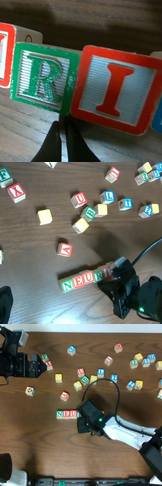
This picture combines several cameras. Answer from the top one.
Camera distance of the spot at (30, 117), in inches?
4.0

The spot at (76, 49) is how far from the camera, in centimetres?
8.8

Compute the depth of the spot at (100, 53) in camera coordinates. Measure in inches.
2.2

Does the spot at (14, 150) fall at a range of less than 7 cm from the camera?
no

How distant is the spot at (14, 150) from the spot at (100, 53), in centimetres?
10.5

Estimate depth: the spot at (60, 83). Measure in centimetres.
6.2

